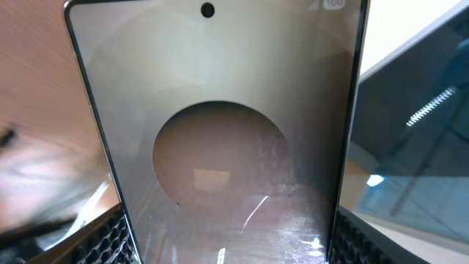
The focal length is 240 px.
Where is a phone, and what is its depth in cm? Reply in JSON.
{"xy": [220, 77], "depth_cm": 7.3}
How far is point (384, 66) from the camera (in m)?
0.540
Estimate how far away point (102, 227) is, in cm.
7.3
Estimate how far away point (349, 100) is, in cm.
7.5
